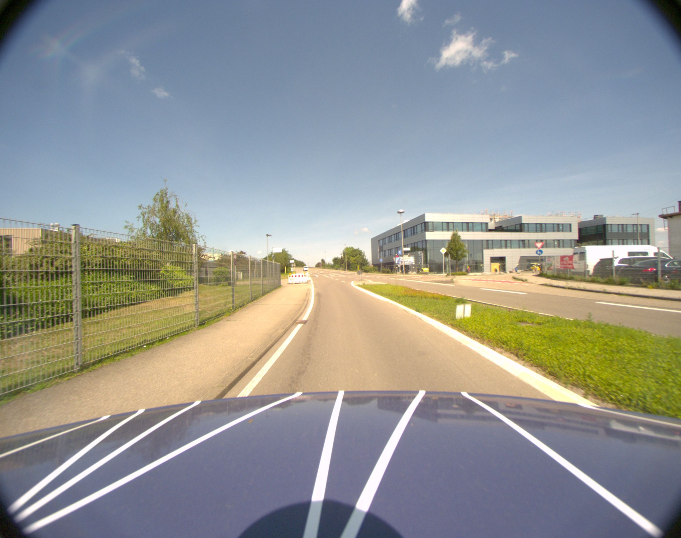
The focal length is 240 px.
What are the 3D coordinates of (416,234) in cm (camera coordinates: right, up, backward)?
(1936, 961, -6179)

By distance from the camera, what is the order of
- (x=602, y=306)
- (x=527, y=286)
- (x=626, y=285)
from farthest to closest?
(x=527, y=286)
(x=626, y=285)
(x=602, y=306)

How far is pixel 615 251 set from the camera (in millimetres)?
16947

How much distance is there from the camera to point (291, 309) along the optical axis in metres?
9.64

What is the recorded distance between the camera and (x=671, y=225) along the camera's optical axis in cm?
2378

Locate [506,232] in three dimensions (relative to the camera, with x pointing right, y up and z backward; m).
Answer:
(42.21, 10.02, -61.19)

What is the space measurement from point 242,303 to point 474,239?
6208 centimetres

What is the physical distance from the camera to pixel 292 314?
863 cm

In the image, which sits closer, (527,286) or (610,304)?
(610,304)

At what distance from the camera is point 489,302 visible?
10662 millimetres

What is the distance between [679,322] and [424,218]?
2145 inches

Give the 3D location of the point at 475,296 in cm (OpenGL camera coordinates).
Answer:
(706, -129, -1266)

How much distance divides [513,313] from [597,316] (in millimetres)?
2201

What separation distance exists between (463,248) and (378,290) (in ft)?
87.3

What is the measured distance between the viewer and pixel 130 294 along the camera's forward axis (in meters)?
8.34

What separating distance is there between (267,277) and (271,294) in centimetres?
130

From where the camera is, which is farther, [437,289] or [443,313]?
[437,289]

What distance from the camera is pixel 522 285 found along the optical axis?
1768 centimetres

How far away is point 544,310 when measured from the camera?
835 cm

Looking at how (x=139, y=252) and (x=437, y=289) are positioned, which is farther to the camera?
(x=437, y=289)

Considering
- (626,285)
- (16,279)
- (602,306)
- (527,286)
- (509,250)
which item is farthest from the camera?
(509,250)

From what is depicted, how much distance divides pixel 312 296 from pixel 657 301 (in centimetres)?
1495

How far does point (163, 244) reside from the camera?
1817 centimetres
